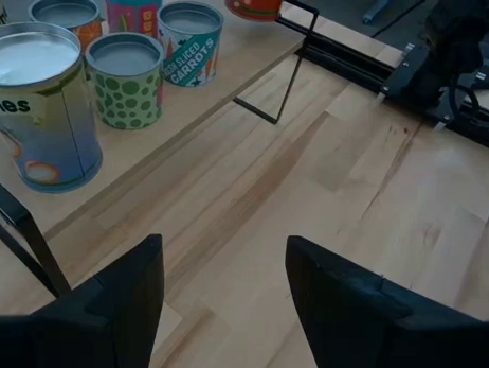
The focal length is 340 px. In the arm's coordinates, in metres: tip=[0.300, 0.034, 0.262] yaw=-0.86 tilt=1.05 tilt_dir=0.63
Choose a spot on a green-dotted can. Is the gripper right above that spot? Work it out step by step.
Green-dotted can: pixel (125, 54)
Spot straight below the gripper: below the image
Error right in the image ≈ -0.065 m
Error up in the image ≈ 0.217 m
Image right, in the arm's axes = (cos(yaw), sin(yaw)) = (cos(-0.86), sin(-0.86)) = (0.652, -0.758)
Image up, in the arm's axes = (-sin(yaw), cos(yaw)) = (0.758, 0.652)
Move = error right × image right + error up × image up = -0.065 × (0.652, -0.758) + 0.217 × (0.758, 0.652) = (0.122, 0.191) m
New position = tip + move = (0.300, 0.034) + (0.122, 0.191) = (0.422, 0.225) m
Distance to move = √(0.122² + 0.191²) = 0.227 m
Lined up (within 0.02 m)? 0.227 ≥ 0.02, so no
